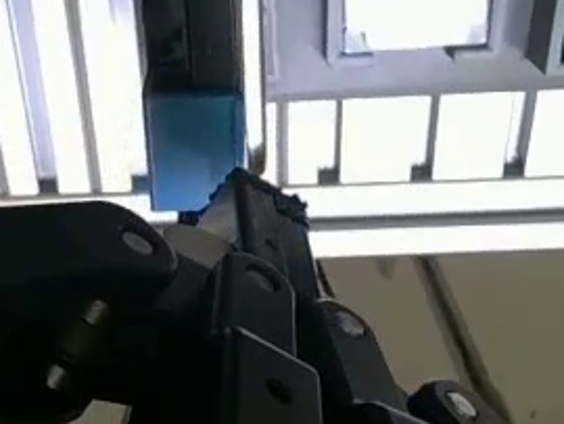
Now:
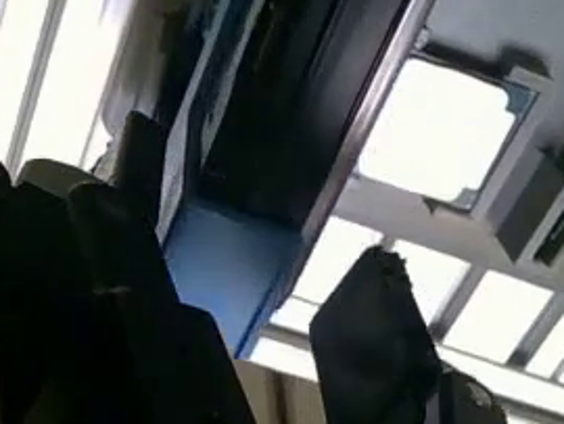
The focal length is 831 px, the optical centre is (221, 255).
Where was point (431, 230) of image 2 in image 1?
[465, 76]
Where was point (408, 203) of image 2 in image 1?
[431, 59]
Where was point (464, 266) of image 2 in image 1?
[520, 95]
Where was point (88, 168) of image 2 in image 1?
hidden
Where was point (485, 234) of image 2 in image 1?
[516, 59]
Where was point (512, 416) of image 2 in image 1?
out of view
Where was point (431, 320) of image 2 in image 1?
[508, 158]
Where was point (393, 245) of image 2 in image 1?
[441, 102]
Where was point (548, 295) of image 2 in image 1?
out of view
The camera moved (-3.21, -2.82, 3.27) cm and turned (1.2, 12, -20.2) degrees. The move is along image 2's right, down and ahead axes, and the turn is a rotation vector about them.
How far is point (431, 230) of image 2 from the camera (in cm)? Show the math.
Match in image 1: (465, 76)
Lens distortion: small
Without the rotation = (465, 76) rotated by (-1.2, -12, 20.2) degrees = (328, 162)
Shift in x = 328 − 431 = -103 px
Pixels from centre = 328 − 221 = 107 px
Depth = (focal length × move right − pixels from centre × move ahead) / shift = (831 × (-3.21) − 107 × 3.27) / (-103) = (-2667.51 − 349.89) / (-103) = -3017.4 / (-103) = 29.3 cm
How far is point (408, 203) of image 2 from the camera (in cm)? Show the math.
Match in image 1: (431, 59)
Lens distortion: small
Without the rotation = (431, 59) rotated by (-1.2, -12, 20.2) degrees = (305, 135)
Shift in x = 305 − 408 = -103 px
Pixels from centre = 305 − 221 = 84 px
Depth = (focal length × move right − pixels from centre × move ahead) / shift = (831 × (-3.21) − 84 × 3.27) / (-103) = (-2667.51 − 274.68) / (-103) = -2942.19 / (-103) = 28.6 cm
